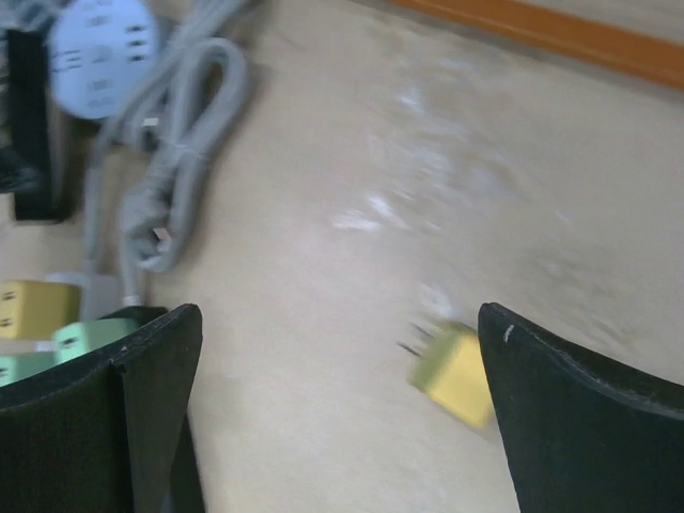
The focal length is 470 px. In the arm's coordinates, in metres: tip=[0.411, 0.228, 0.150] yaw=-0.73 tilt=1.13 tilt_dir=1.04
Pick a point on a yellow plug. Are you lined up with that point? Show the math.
Yellow plug: pixel (37, 304)
Spot straight below the gripper: (432, 331)
Offset right in the picture ~ -0.258 m
Offset up in the picture ~ 0.020 m
Picture right, in the arm's axes = (cos(yaw), sin(yaw)) = (cos(-0.73), sin(-0.73)) = (0.745, -0.667)
Picture up, in the arm's axes = (-sin(yaw), cos(yaw)) = (0.667, 0.745)
Move = offset right * picture right + offset up * picture up = -0.258 * (0.745, -0.667) + 0.020 * (0.667, 0.745) = (-0.179, 0.187) m
Target = tip + move = (0.411, 0.228) + (-0.179, 0.187) = (0.232, 0.415) m
Distance to move = sqrt((-0.179)**2 + 0.187**2) = 0.259 m
Lined up (within 0.02 m)? 0.259 >= 0.02, so no
